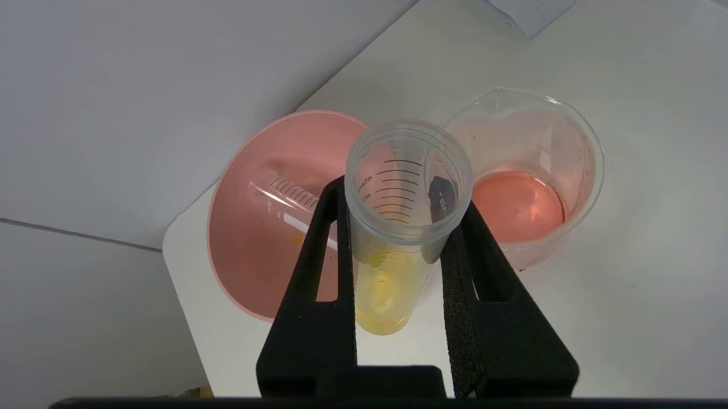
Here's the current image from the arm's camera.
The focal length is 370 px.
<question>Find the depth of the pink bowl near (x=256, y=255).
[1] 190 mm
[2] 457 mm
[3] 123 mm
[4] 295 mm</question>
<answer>4</answer>
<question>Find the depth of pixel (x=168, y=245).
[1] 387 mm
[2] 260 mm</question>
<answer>1</answer>
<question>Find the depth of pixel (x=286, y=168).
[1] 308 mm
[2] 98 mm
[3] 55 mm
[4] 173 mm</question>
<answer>1</answer>
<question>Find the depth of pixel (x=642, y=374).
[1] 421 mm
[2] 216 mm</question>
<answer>2</answer>
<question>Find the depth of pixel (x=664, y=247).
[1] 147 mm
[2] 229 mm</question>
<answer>2</answer>
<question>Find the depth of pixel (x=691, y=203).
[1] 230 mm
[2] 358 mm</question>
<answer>1</answer>
